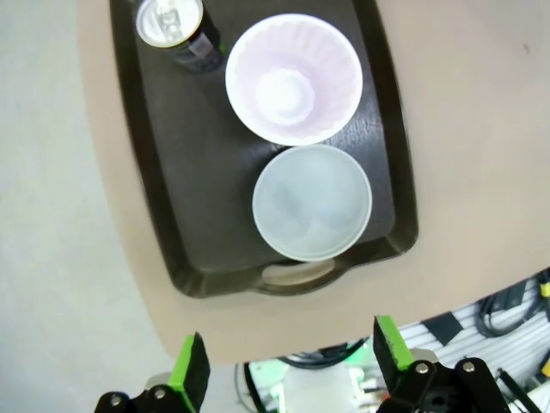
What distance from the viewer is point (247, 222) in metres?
0.36

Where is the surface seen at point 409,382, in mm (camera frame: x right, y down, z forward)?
(43, 52, 79)

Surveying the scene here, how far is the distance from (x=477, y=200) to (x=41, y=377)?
2003 millimetres

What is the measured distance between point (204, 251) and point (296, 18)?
0.27 metres

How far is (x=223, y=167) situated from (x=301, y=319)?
0.22 meters

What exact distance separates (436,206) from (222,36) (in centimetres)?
34.1

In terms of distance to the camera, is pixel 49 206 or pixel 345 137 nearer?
pixel 345 137

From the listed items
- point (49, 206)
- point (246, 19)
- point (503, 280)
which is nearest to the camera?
point (246, 19)

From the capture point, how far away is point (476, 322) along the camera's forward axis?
60.2 centimetres

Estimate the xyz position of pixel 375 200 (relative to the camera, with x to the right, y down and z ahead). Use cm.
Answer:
(12.7, -1.5, 35.6)

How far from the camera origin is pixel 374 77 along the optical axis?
318 mm

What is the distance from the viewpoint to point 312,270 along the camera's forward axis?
376mm

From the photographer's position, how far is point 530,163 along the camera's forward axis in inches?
15.14

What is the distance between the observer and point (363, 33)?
0.997 ft

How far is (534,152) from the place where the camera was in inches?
15.00

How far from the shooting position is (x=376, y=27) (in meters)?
0.29

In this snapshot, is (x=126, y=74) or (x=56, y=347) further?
(x=56, y=347)

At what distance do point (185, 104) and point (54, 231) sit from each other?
1.08 m

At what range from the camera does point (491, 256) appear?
418mm

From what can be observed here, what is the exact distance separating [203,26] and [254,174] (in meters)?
0.18

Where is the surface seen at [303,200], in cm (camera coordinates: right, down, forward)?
(3.8, -1.4, 33.4)

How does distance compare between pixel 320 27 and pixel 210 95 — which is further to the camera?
pixel 210 95

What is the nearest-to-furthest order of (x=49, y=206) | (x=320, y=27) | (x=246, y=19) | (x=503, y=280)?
(x=320, y=27) < (x=246, y=19) < (x=503, y=280) < (x=49, y=206)
